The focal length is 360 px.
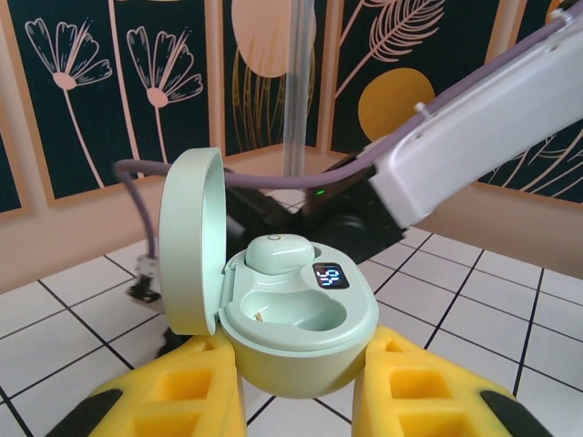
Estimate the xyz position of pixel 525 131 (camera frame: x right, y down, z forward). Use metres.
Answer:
(0.154, -0.058, 0.234)

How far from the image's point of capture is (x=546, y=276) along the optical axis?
0.617 m

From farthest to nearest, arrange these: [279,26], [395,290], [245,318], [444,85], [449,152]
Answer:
[279,26], [444,85], [395,290], [449,152], [245,318]

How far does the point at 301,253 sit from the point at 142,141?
591 mm

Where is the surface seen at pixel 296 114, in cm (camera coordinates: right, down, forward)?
(1.7, -27.1, 91.7)

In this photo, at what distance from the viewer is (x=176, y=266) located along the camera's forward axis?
81 millimetres

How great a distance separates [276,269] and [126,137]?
1.893ft

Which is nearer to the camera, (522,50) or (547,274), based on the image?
(522,50)

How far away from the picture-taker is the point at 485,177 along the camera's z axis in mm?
719

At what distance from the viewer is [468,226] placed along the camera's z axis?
2.507ft

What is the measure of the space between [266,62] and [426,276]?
1.870 ft

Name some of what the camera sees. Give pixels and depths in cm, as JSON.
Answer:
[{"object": "pale mint charging case", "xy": [300, 337], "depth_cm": 7.7}]

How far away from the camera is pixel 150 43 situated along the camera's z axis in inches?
22.93

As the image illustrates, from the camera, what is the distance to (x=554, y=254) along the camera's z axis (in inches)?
26.94

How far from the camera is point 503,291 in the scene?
1.861ft

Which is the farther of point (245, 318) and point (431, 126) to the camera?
point (431, 126)

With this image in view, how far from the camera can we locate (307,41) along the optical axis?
0.846m

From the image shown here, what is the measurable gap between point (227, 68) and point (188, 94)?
11.1 centimetres
